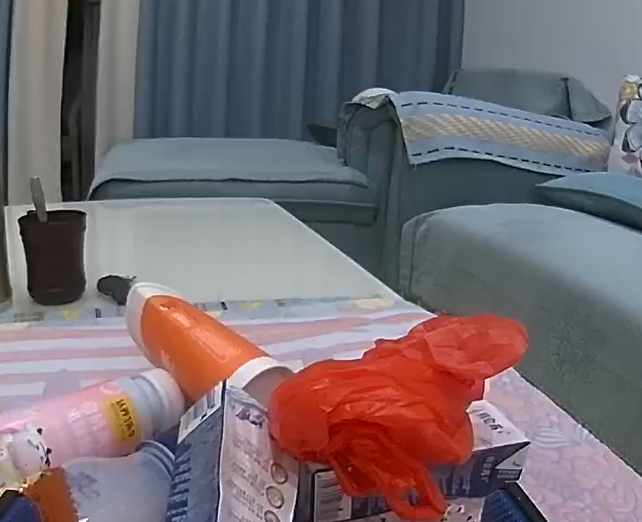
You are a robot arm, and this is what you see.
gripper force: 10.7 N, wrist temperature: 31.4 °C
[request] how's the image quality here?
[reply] evenly lit but a bit soft
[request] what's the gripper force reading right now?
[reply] the gripper force is 10.7 N.
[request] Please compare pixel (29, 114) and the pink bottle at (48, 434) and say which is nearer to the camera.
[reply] pink bottle at (48, 434)
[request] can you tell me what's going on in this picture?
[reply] it's a living room with a cluttered table of bottles, boxes and a crumpled plastic bag, with a sofa and curtains behind it.
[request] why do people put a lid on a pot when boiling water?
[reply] the lid traps heat so the water boils faster.
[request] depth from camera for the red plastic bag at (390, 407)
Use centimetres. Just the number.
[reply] 22.0
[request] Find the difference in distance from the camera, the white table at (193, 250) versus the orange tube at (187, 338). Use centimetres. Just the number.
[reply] 46.1
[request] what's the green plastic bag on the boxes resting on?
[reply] the bag is actually red, and it's resting on top of the boxes on the table.
